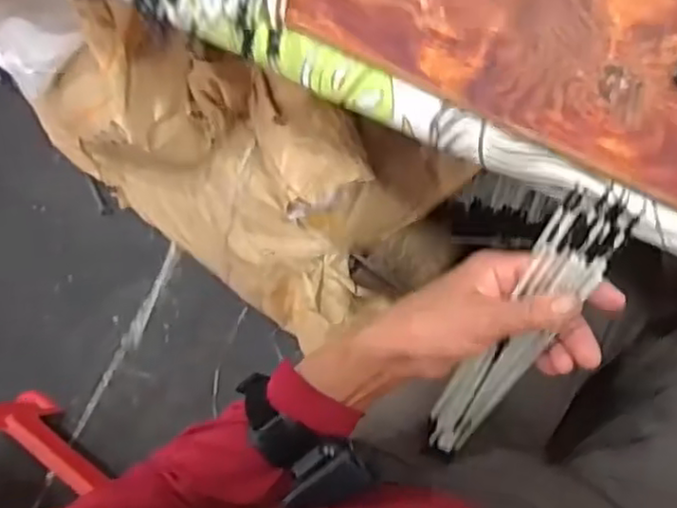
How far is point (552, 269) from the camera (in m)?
0.473
